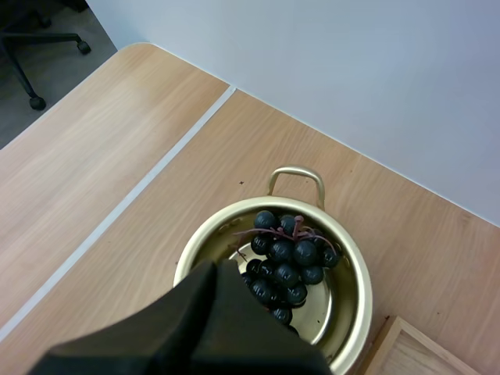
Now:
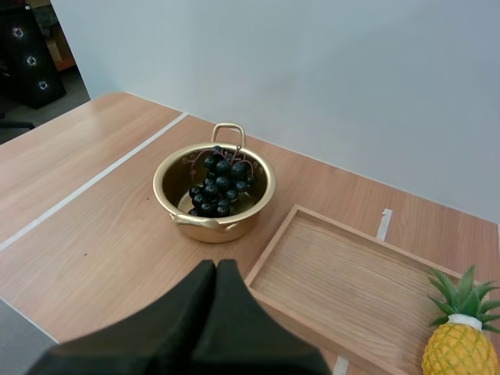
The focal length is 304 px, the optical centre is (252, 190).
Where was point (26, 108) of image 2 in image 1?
[70, 11]
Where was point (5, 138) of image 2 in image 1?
[55, 53]
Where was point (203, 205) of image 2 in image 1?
hidden
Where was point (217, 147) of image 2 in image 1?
[275, 221]
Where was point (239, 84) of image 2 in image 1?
[319, 67]
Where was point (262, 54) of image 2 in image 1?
[373, 26]
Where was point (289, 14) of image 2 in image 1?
out of view
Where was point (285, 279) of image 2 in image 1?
out of view
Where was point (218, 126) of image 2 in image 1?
[278, 172]
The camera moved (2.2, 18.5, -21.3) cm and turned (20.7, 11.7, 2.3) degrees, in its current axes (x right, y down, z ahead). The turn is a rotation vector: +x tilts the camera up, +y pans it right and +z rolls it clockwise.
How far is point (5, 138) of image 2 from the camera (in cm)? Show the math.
In image 1: (55, 53)
Lens distortion: small
Without the rotation = (55, 53) rotated by (-20.7, -11.7, -2.3) degrees = (-26, 169)
Disparity in x = -26 − 5 = -31 px
Pixels from centre = -26 − 252 = -278 px
Depth = (focal length × move right − pixels from centre × move ahead) ÷ disparity = (304 × 2.2 − (-278) × (-21.3)) ÷ (-31) = (668.8 − 5921.4) ÷ (-31) = -5252.6 ÷ (-31) = 169.4 cm
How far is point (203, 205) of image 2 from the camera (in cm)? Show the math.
In image 1: hidden, so can't triangulate
Depth ≈ 41.0 cm
